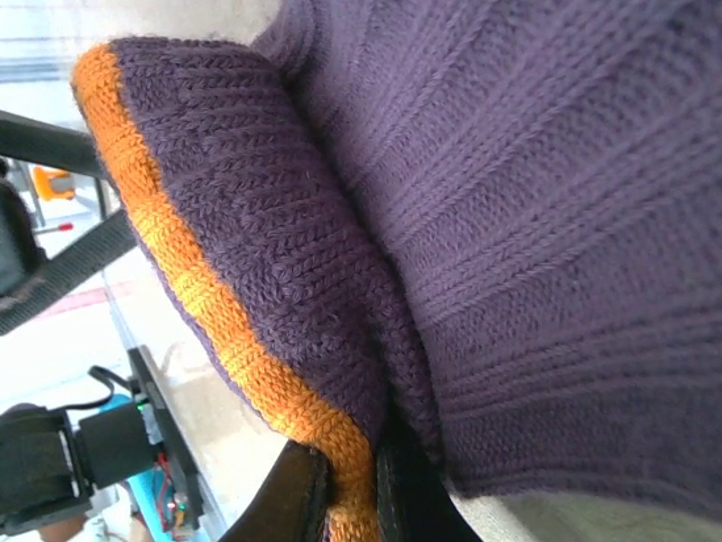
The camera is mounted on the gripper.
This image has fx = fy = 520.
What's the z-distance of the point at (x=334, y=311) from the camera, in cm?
7.9 centimeters
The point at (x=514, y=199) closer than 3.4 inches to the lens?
Yes
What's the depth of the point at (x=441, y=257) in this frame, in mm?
79 millimeters
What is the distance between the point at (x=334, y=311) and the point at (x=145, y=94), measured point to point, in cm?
4.4 centimeters
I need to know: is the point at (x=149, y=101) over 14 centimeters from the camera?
No
